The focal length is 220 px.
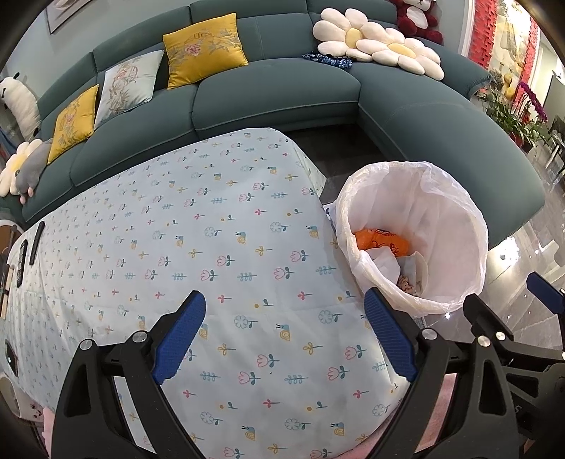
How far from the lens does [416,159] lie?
533 mm

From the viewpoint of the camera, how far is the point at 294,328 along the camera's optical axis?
226mm

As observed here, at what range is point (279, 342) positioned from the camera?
219mm

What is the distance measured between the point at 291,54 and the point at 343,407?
1414 millimetres

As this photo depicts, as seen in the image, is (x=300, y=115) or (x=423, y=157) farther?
(x=300, y=115)

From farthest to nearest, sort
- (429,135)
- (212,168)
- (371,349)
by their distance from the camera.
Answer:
(429,135) > (212,168) > (371,349)

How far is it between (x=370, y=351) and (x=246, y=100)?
0.827 metres

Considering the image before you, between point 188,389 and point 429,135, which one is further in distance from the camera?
point 429,135

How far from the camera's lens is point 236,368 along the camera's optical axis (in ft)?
0.669

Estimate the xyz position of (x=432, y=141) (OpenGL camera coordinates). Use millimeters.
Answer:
(431, 255, -480)

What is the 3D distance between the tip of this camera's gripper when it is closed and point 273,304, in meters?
0.125

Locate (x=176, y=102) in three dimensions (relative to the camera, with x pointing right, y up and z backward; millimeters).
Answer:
(-456, 542, -728)

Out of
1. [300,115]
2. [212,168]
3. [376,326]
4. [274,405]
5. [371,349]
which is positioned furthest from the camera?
[300,115]

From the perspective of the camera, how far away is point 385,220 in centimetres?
41.1

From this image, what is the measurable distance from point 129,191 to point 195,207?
0.654 ft

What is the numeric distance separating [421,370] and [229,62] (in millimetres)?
1190

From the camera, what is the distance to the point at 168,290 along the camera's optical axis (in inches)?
10.19

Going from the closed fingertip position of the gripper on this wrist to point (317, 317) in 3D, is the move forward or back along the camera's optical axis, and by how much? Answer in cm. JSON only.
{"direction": "forward", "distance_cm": 10.0}

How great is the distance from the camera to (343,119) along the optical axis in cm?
87.3

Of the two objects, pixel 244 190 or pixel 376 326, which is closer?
pixel 376 326

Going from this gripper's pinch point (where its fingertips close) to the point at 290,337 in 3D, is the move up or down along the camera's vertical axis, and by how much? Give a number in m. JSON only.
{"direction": "down", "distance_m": 0.086}

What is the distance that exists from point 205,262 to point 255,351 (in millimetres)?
135

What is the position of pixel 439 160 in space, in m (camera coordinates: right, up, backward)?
(0.428, 0.188, -0.461)

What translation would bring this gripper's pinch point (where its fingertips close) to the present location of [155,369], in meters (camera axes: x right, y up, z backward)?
(-0.047, -0.017, 0.073)

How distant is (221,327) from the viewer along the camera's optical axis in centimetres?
23.1

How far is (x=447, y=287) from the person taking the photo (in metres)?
0.290

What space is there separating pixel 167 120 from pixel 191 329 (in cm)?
86.1
